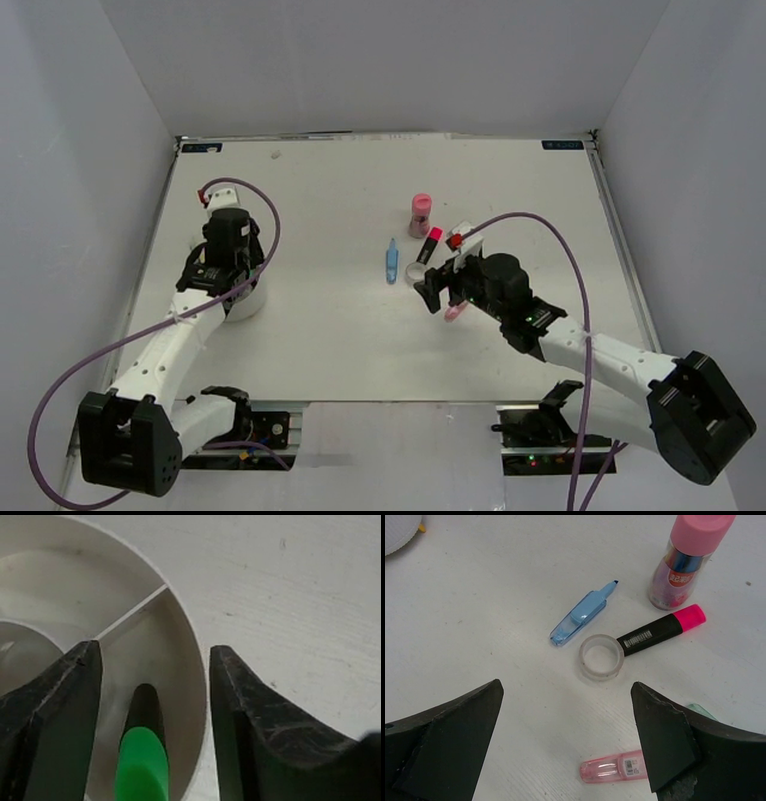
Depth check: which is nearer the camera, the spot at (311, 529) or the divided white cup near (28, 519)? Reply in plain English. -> Pretty sure it's the divided white cup near (28, 519).
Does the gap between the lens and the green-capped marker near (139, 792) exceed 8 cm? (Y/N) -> Y.
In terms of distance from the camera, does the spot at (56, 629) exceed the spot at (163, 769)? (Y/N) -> Y.
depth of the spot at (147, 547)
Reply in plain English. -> The spot at (147, 547) sits about 28.3 cm away.
